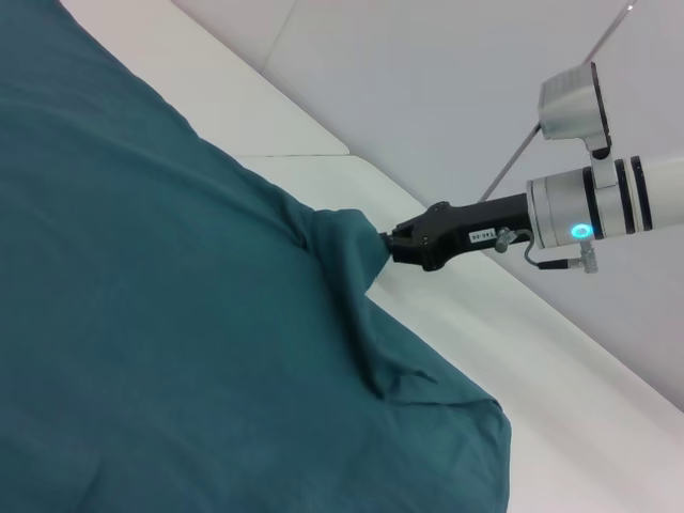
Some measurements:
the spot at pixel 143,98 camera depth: 645 mm.
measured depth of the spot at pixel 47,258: 374 mm.
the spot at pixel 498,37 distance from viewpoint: 791 mm.
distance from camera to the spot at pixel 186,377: 356 mm.
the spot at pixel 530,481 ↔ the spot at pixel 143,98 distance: 488 mm.
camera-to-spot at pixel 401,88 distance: 869 mm.
